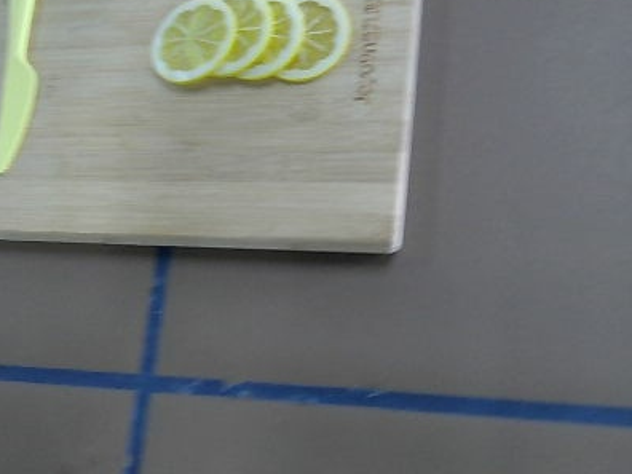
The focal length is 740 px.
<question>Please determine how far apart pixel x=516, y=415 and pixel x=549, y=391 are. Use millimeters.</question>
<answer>21 mm</answer>
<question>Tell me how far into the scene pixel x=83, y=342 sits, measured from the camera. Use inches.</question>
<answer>17.3 in</answer>
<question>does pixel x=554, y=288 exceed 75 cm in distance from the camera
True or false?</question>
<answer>false</answer>
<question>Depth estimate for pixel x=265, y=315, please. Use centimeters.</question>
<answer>42.4 cm</answer>
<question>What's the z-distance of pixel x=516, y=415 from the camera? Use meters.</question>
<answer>0.383 m</answer>
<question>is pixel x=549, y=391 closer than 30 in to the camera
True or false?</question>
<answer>true</answer>
